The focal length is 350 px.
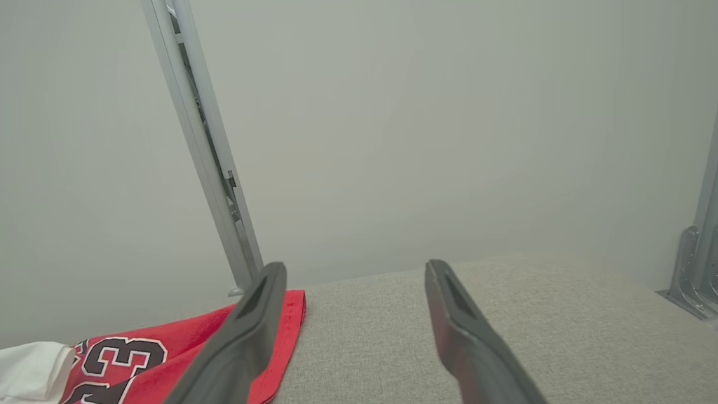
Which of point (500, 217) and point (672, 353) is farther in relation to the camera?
point (500, 217)

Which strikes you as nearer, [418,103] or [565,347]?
[565,347]

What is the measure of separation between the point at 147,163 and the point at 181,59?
0.209m

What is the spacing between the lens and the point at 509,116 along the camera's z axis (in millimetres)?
676

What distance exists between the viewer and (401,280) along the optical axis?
0.458 metres

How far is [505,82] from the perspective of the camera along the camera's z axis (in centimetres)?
65.9

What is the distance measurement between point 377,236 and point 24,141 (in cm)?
72.4

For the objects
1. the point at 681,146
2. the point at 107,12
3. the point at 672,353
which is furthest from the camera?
the point at 681,146

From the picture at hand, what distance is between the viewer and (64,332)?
77.0cm

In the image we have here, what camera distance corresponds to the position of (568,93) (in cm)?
66.4

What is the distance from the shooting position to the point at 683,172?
70.2cm

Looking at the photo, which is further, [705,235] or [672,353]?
[705,235]

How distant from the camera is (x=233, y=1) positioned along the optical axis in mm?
621

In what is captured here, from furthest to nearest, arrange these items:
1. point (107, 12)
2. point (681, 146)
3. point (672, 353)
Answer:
1. point (681, 146)
2. point (107, 12)
3. point (672, 353)

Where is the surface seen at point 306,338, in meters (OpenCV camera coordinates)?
(-0.054, 0.140, 0.341)

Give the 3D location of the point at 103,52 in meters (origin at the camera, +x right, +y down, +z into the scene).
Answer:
(-0.457, -0.267, 0.627)

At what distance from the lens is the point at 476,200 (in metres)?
0.721

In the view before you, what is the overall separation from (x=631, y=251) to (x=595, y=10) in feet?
1.618

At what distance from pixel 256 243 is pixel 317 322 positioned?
421 millimetres

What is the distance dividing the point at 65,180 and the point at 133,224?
15.3 cm

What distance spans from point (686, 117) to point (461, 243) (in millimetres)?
482

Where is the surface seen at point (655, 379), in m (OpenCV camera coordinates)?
(0.222, 0.131, 0.243)

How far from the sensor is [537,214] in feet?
2.393
